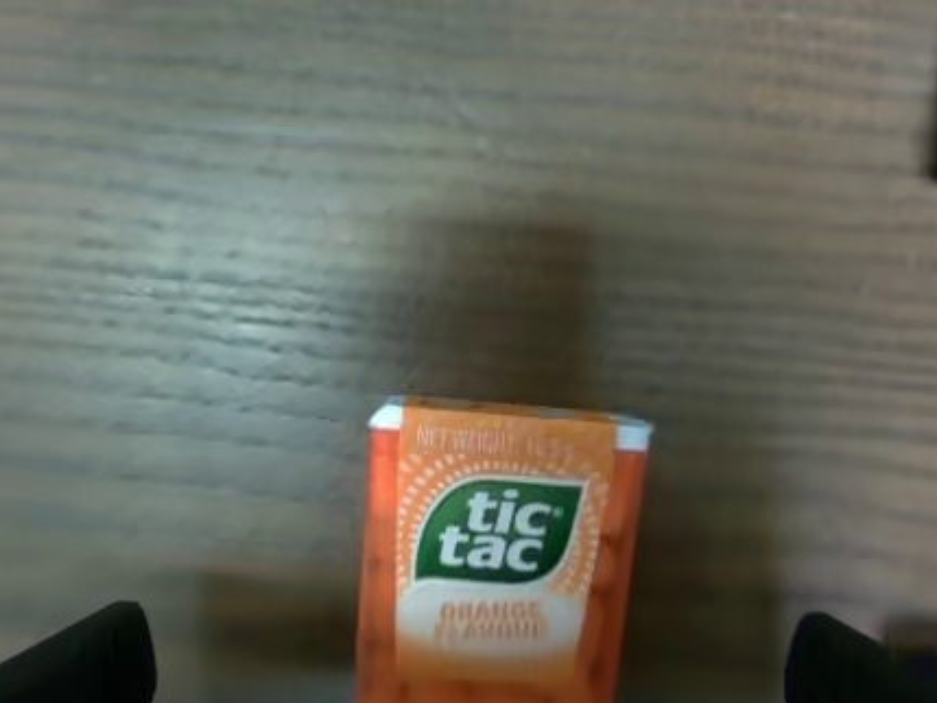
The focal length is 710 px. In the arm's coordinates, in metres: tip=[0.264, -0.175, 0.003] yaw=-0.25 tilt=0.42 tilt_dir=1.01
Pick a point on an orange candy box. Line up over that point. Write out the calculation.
Orange candy box: at (507, 573)
Where the gripper would land: (451, 627)
Offset right in the picture ≈ 0.005 m
Offset up in the picture ≈ 0.018 m
Picture right, in the arm's axes = (cos(yaw), sin(yaw)) = (cos(-0.25), sin(-0.25)) = (0.969, -0.247)
Picture up, in the arm's axes = (-sin(yaw), cos(yaw)) = (0.247, 0.969)
Move = offset right × picture right + offset up × picture up = 0.005 × (0.969, -0.247) + 0.018 × (0.247, 0.969) = (0.009, 0.016) m
New position = tip + move = (0.264, -0.175) + (0.009, 0.016) = (0.273, -0.159) m
Length of the move = √(0.009² + 0.016²) = 0.018 m
Lined up already (within 0.02 m)? 0.018 < 0.02, so yes
